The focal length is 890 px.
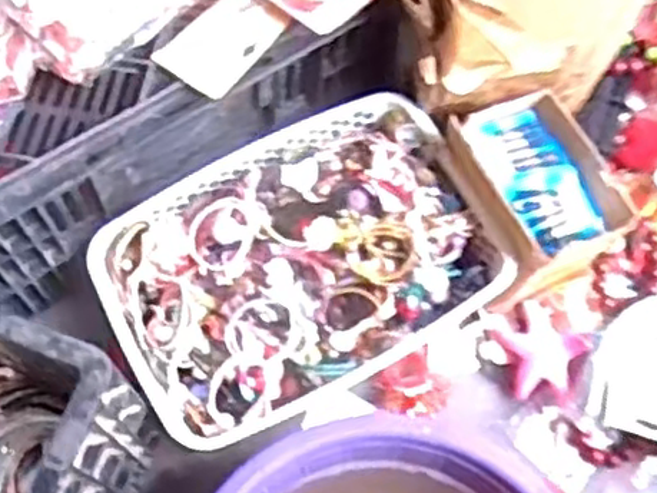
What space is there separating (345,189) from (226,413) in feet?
0.65

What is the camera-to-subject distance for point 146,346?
25.40 inches

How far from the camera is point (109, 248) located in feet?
2.21

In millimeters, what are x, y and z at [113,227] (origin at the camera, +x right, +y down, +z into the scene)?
(-165, -15, 683)

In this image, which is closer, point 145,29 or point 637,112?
point 145,29

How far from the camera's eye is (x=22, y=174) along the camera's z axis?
59.8 cm

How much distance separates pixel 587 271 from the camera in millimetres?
742

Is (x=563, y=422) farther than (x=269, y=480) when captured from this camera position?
Yes

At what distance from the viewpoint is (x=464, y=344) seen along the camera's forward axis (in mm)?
757

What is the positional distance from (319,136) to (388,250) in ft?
0.40

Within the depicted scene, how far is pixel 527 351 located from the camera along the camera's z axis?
2.418 feet

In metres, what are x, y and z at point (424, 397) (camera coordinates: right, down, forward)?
(0.078, 0.122, 0.721)

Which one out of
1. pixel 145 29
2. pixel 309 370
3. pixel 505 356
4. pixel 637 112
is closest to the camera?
pixel 145 29

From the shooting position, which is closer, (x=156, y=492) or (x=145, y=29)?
(x=145, y=29)

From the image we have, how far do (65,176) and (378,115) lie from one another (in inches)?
10.56

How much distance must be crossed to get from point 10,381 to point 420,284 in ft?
1.00

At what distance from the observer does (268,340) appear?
0.65 meters

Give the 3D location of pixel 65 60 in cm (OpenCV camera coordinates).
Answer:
(-17.9, -12.6, 60.2)

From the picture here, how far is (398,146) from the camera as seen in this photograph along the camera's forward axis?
726 millimetres

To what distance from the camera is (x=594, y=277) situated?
2.426 ft

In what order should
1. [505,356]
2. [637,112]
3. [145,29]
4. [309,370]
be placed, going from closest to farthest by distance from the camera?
[145,29]
[309,370]
[505,356]
[637,112]

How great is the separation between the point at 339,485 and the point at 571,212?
0.908 ft

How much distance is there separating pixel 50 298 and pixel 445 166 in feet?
1.13
